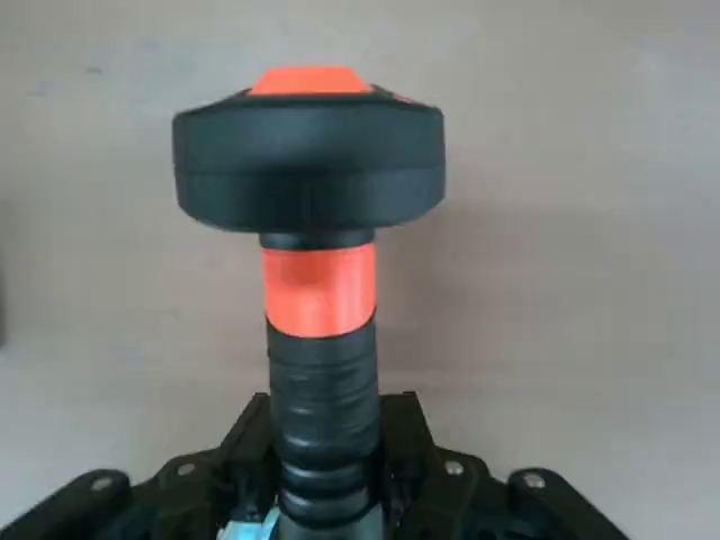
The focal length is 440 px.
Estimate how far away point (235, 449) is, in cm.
10.8
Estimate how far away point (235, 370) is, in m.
0.320
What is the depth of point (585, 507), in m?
0.088
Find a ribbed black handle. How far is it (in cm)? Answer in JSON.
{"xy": [323, 379], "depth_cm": 9.9}
